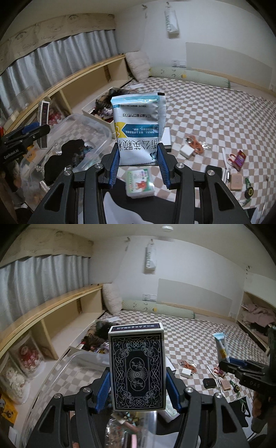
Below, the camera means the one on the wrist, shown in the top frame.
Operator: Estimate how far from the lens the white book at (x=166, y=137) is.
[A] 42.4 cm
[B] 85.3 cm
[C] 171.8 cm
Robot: A
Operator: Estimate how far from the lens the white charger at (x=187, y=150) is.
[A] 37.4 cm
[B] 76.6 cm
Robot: A
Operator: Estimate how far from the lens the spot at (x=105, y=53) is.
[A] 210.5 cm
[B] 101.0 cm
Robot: B
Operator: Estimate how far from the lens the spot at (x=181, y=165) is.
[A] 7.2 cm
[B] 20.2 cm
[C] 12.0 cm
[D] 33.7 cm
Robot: A
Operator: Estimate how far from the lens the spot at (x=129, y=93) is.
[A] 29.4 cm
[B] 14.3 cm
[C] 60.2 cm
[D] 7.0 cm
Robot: C
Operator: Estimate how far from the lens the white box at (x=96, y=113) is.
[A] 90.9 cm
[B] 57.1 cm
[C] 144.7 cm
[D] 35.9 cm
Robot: B
